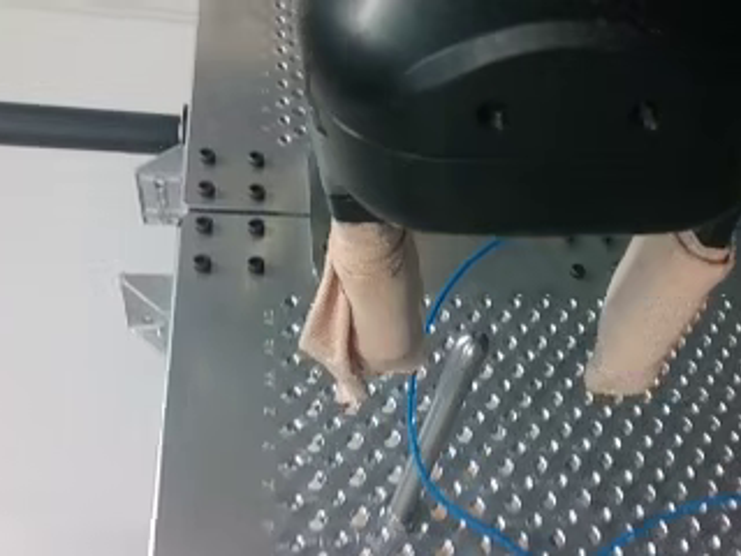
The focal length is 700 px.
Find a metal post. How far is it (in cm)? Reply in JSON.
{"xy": [12, 123], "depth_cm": 47.8}
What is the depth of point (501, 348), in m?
0.43
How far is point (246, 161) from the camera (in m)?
0.47
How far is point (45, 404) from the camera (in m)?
0.35
